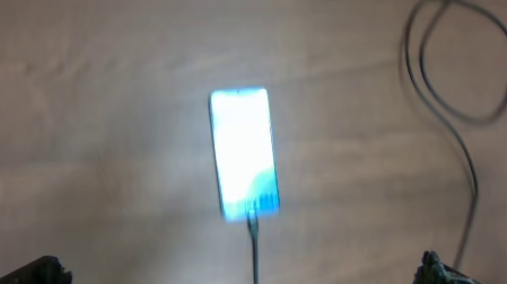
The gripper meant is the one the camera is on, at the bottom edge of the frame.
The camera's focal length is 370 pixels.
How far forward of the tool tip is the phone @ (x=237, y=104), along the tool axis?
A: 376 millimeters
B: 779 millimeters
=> A
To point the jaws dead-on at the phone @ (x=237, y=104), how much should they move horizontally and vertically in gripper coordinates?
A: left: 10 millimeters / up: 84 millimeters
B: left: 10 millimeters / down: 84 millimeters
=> B
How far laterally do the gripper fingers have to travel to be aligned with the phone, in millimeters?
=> left: 10 millimeters
